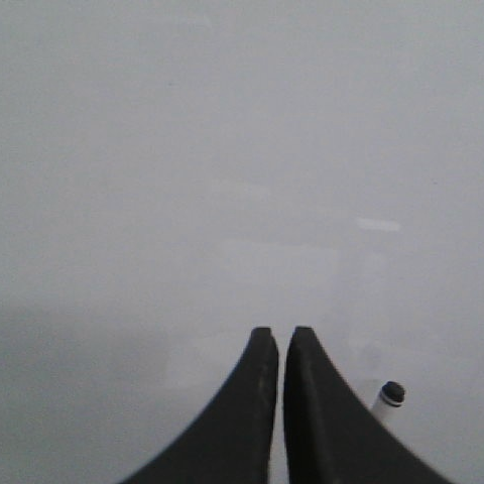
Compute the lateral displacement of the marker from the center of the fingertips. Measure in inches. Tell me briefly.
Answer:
Something like 2.5 inches to the right.
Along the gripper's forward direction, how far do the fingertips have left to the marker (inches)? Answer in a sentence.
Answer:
That'd be 6.0 inches.
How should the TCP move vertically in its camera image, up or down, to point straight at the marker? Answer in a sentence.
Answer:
Move the hand down.
